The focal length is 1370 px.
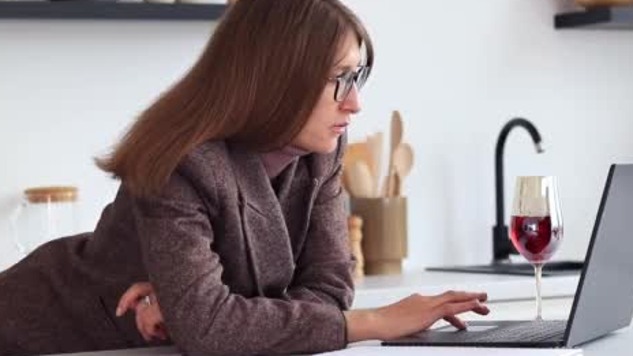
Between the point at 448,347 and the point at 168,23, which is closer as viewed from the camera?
the point at 448,347

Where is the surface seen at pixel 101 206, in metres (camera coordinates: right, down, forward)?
(-0.56, 0.07, 3.56)

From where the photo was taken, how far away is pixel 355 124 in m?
3.83

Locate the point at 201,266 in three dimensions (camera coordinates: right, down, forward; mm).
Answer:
(-153, 117, 1817)

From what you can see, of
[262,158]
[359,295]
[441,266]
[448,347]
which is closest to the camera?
[448,347]

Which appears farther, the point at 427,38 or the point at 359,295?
the point at 427,38

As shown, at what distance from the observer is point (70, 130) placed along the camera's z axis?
3.54 metres

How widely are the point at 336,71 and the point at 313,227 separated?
0.28m

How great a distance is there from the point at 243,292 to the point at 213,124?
25 cm

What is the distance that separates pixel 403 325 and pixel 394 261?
183 centimetres

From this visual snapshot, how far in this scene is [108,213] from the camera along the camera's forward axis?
6.74 feet

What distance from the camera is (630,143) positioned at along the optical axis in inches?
166

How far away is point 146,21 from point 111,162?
1.71m

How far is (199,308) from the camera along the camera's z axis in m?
1.80

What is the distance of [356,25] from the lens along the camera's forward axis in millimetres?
2007

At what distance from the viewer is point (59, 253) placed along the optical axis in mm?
2162

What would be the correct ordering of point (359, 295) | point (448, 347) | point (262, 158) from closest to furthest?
point (448, 347) → point (262, 158) → point (359, 295)

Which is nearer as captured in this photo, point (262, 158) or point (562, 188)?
point (262, 158)

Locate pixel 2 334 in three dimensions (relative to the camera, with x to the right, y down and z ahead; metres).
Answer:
(-0.49, 0.24, 2.13)

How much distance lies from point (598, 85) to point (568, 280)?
96cm

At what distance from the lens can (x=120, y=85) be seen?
3.59m

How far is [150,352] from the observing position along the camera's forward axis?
1.87 meters

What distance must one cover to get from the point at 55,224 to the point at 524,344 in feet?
6.45
